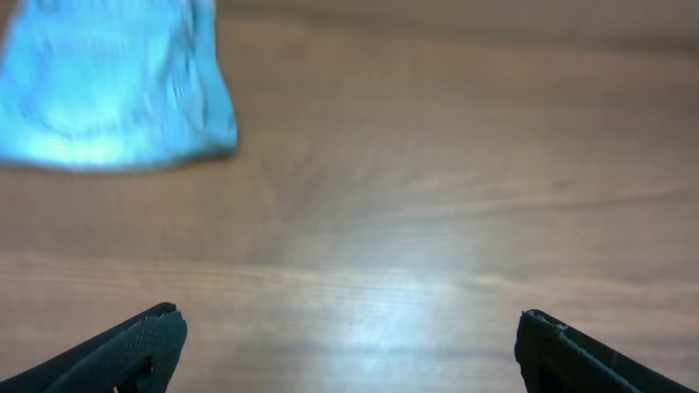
[INFO] the denim @ (109, 88) approach depth from the jaw tips (inches): 13.4
[INFO] the denim @ (109, 88) vertical misalignment, end effector frame (inches; positive means up): 0.3
[INFO] TCP lateral offset to the denim @ (109, 88) (inches; count right as positive): -10.8
